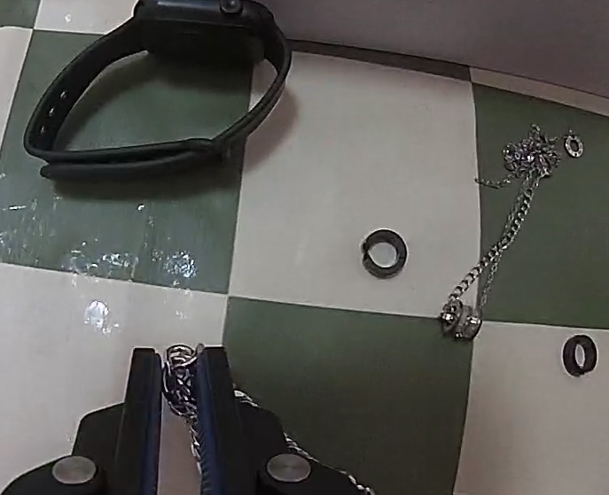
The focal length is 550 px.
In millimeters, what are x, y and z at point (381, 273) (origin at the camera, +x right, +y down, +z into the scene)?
(23, 8, 159)

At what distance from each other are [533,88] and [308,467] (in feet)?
0.534

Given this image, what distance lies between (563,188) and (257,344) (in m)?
0.119

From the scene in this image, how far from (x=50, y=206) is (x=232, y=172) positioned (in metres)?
0.056

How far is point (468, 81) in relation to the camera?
180 millimetres

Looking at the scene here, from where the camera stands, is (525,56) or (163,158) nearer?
(163,158)

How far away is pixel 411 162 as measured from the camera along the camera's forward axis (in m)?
0.170

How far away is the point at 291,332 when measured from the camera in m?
0.154

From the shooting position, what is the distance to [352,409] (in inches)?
6.01

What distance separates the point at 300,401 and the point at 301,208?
5.6cm

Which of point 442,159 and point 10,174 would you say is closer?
point 10,174

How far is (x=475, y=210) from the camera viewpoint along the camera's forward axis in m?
0.171

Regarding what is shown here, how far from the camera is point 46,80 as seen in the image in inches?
6.14

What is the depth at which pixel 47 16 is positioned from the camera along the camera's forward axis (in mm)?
160

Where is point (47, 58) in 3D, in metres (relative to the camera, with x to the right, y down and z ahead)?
(-0.083, -0.063, 0.157)

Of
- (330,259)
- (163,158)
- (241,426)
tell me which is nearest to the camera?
(241,426)

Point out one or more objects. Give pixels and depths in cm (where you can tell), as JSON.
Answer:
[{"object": "black watch", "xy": [160, 98], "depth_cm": 16.1}, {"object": "heavy curb chain", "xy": [181, 390]}]

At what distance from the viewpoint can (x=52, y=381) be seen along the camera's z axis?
140 millimetres
